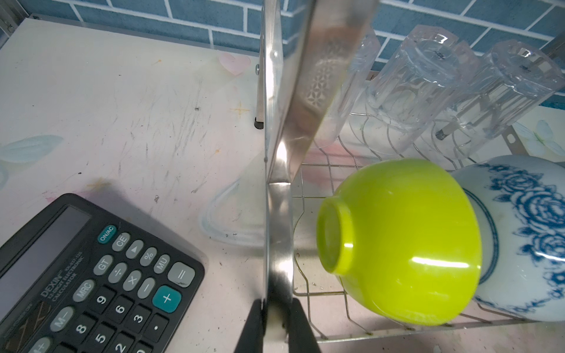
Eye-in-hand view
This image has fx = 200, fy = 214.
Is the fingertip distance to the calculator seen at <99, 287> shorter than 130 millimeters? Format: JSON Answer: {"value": false}
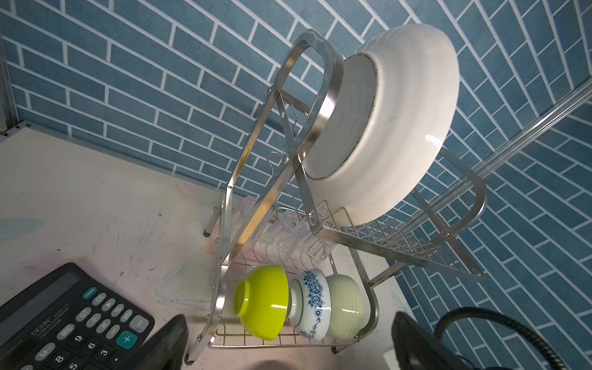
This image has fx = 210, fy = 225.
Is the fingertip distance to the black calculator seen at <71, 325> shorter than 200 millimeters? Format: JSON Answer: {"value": false}
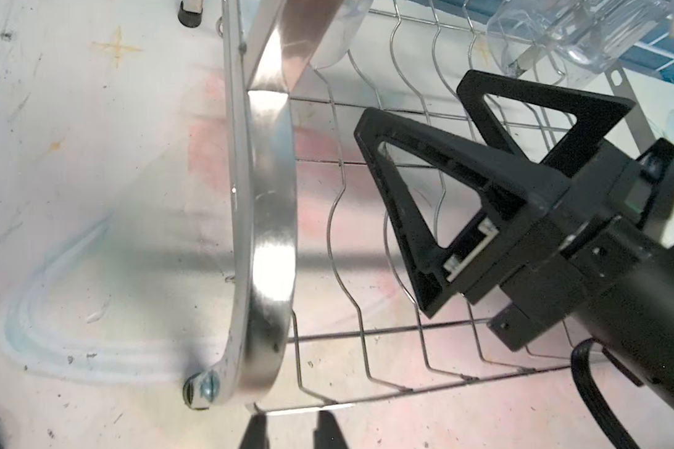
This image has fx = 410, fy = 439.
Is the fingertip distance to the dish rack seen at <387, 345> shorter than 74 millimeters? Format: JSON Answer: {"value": false}
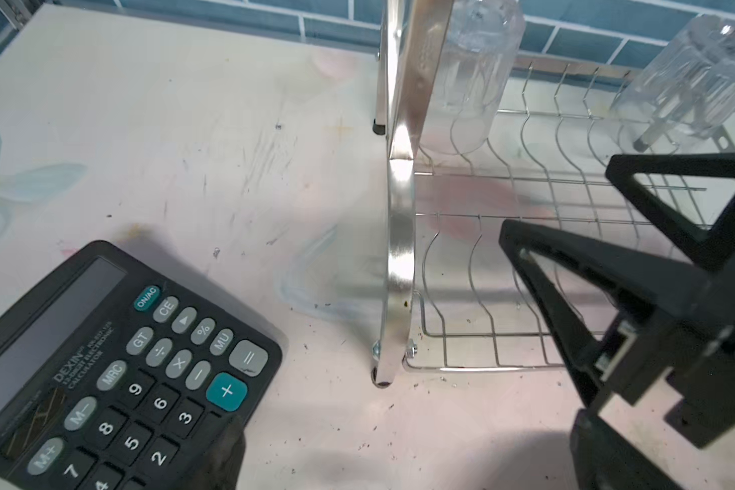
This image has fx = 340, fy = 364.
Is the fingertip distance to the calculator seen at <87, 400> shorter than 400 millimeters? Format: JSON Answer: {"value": true}
